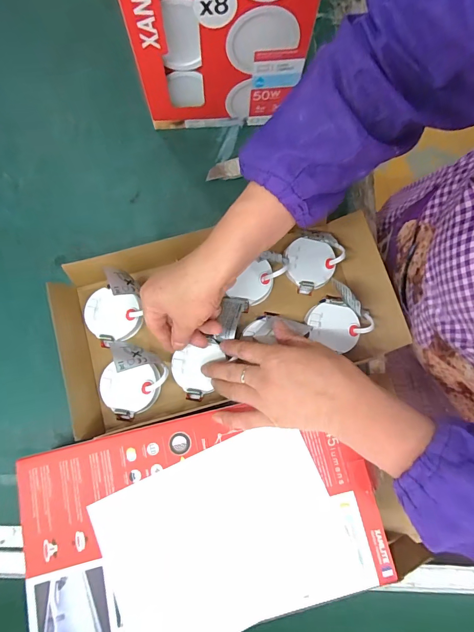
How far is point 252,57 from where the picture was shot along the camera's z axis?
1.210ft

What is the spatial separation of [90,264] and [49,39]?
37.5cm

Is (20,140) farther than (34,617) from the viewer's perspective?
Yes

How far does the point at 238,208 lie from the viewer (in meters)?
0.28

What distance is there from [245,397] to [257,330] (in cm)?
8.8

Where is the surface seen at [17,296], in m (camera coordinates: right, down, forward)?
(-0.262, -0.023, 0.420)

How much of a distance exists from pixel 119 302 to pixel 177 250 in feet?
0.29

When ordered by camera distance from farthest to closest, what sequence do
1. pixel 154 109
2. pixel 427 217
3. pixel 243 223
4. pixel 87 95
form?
pixel 87 95 → pixel 154 109 → pixel 427 217 → pixel 243 223

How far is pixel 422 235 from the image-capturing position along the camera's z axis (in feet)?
1.27

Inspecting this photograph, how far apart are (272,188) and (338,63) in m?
0.09

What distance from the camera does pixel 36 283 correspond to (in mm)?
423

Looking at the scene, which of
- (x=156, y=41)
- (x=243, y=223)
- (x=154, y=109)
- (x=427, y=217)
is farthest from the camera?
(x=154, y=109)

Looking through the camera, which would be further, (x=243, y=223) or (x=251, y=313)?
(x=251, y=313)

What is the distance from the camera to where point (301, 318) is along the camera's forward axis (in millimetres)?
407

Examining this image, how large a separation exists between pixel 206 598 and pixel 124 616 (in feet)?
0.23

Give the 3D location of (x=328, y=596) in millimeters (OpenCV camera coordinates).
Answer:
(81, 248, 311)

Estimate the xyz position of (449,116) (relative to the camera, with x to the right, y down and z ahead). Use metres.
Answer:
(0.151, -0.142, 0.250)

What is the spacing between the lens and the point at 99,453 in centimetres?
33.0

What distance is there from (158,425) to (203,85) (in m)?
0.39

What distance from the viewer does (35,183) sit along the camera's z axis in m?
0.46

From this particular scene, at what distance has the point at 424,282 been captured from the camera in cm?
33.5

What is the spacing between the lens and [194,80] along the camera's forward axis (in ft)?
1.33

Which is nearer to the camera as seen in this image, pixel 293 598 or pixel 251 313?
pixel 293 598
